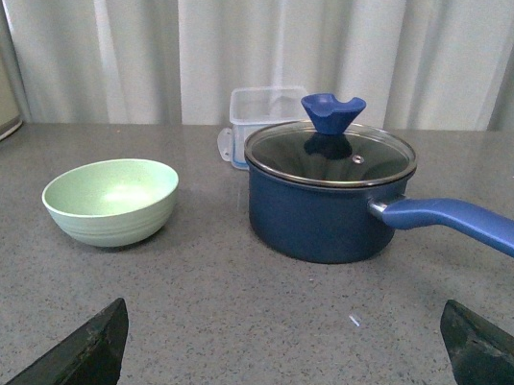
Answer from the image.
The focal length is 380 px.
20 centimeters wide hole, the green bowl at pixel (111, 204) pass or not Yes.
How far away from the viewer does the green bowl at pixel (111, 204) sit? 43.9 centimeters.
